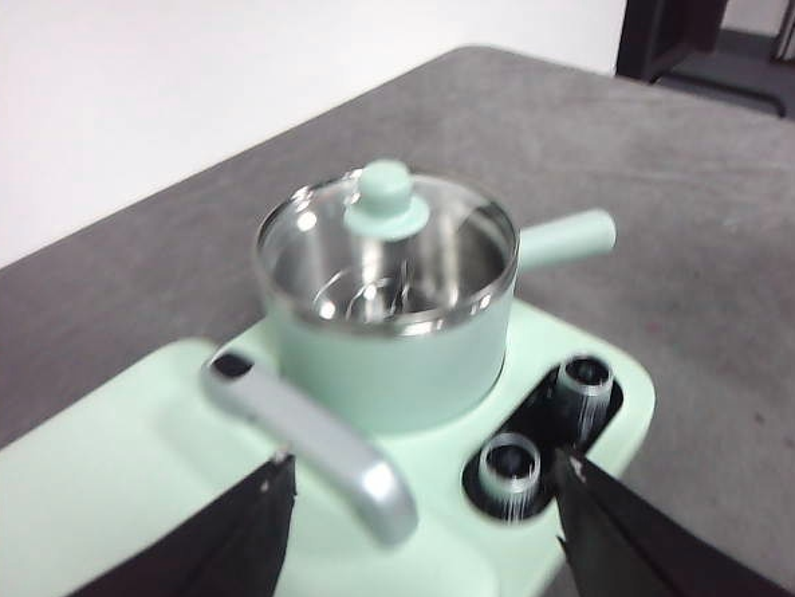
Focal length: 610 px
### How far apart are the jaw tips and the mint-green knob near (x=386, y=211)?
23.5 cm

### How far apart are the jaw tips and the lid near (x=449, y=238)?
30.9 cm

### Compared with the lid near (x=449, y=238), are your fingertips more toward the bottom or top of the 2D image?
bottom

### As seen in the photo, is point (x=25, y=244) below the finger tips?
no

